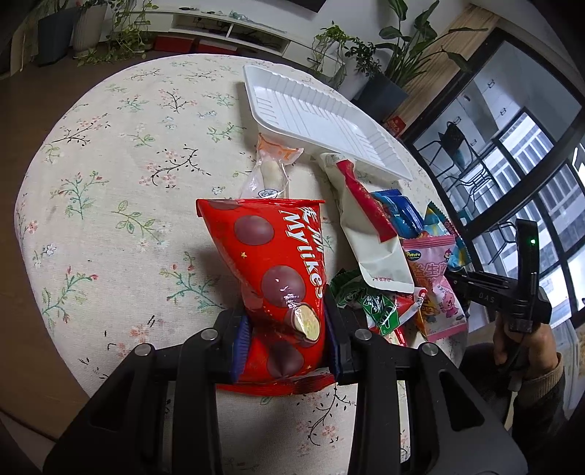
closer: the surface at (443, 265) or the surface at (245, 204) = surface at (245, 204)
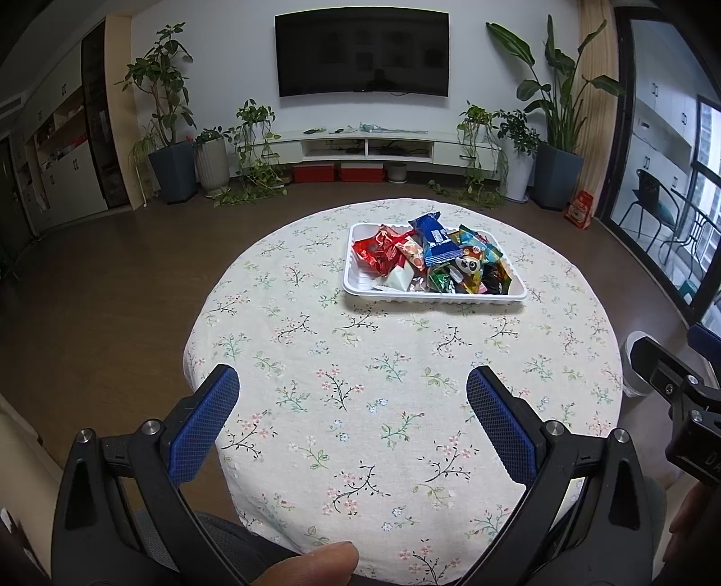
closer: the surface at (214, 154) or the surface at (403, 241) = surface at (403, 241)
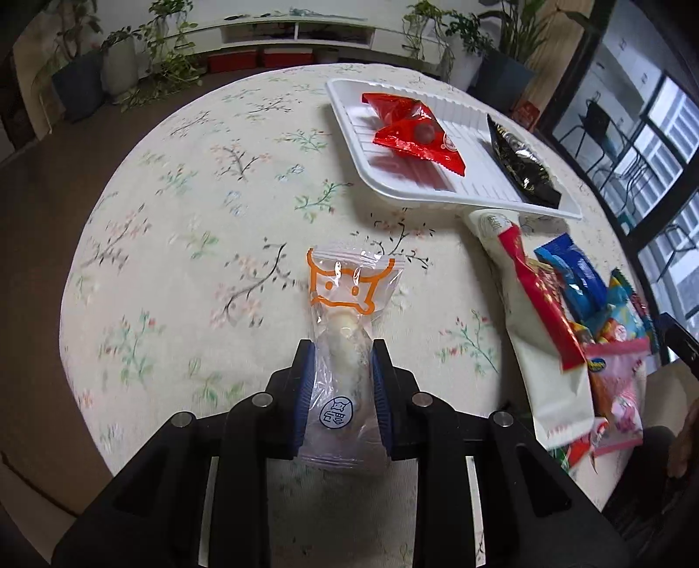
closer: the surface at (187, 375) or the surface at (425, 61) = surface at (187, 375)
